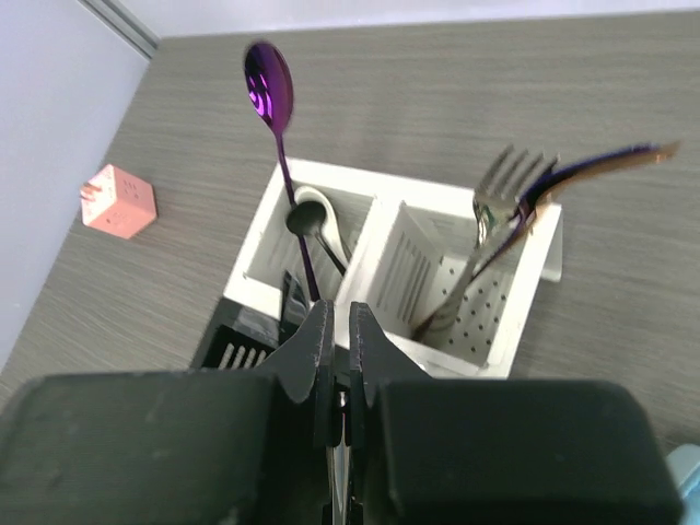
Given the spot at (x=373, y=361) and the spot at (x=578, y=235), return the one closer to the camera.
The spot at (x=373, y=361)
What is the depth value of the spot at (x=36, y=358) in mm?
Roughly 564 mm
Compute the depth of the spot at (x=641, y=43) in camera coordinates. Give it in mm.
Roughly 353 mm
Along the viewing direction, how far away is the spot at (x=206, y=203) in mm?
Roughly 514 mm
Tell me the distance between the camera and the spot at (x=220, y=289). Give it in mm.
Roughly 465 mm
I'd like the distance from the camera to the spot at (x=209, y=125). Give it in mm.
Roughly 557 mm
